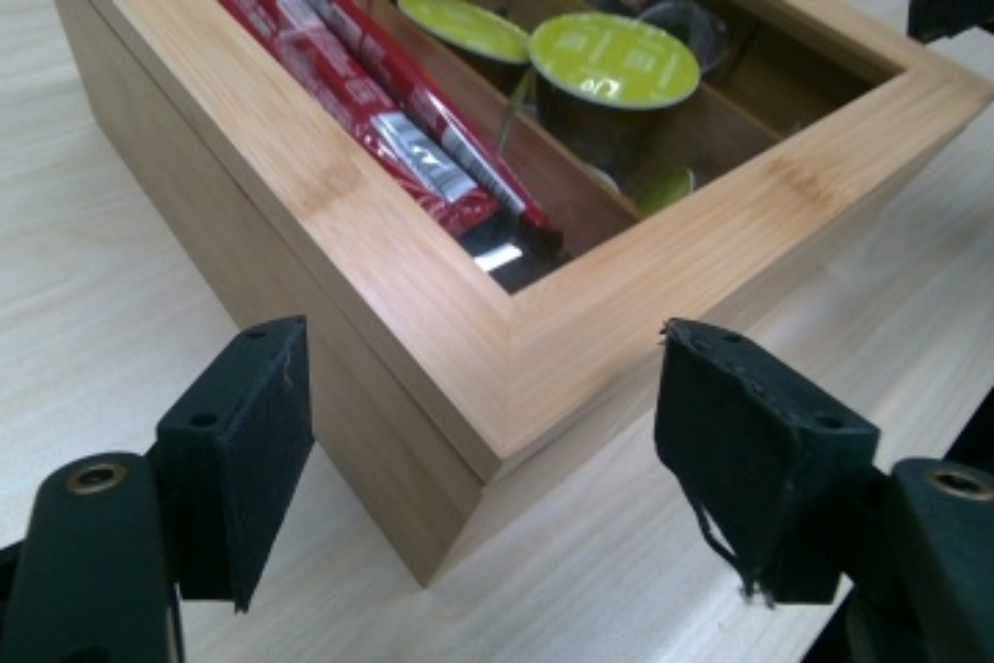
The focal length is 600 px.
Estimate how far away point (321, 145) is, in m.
0.130
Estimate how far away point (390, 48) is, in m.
0.178
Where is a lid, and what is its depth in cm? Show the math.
Location: (606, 56)
Edge pixels: (530, 40), (696, 82)
Apparent size = sqrt((696 - 530)**2 + (82 - 40)**2) = 171 px
Actual size ~ 5.2 cm
Depth = focal length * actual size / apparent size = 600 * 5.2 / 171 = 18.2 cm
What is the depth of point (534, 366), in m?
0.106
